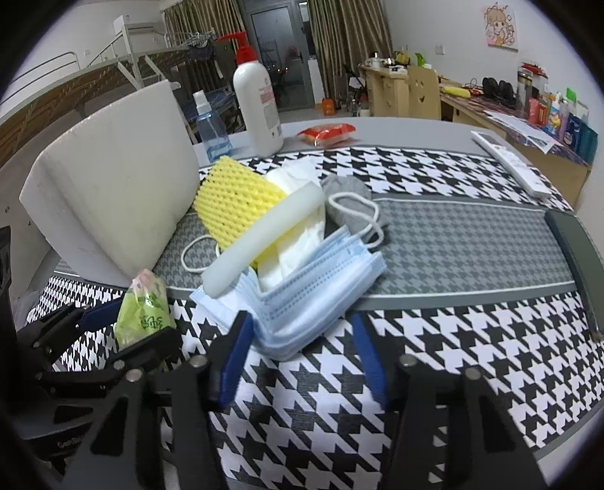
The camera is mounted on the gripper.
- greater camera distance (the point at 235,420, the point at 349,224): point at 349,224
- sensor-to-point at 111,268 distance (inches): 6.6
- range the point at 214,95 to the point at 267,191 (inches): 143.6
